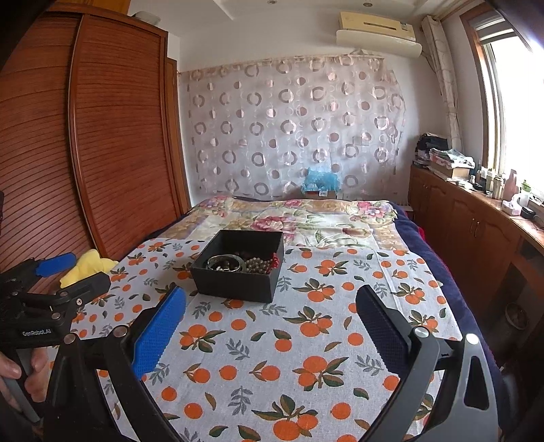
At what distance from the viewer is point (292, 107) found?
5.911ft

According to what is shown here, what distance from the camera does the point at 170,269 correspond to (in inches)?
15.53

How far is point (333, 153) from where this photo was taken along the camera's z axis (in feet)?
6.420

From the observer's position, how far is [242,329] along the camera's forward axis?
0.866 feet

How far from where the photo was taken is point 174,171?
1335 millimetres

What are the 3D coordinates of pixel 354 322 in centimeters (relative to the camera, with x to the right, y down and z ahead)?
(11.7, 13.0, 25.4)

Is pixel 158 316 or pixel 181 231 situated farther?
pixel 181 231

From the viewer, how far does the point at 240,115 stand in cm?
192.0

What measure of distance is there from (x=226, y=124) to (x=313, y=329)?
7.197 ft

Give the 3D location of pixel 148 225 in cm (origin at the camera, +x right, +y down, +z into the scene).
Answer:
(-74.0, -2.3, 110.7)

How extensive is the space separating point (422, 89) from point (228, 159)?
7.497 feet

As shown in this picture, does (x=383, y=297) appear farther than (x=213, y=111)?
No

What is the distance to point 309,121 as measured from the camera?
6.060 ft

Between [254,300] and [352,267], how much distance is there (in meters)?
0.190

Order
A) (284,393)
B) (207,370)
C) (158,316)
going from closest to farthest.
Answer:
(158,316) → (284,393) → (207,370)

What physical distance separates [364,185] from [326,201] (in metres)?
0.825

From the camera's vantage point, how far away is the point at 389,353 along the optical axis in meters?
0.065
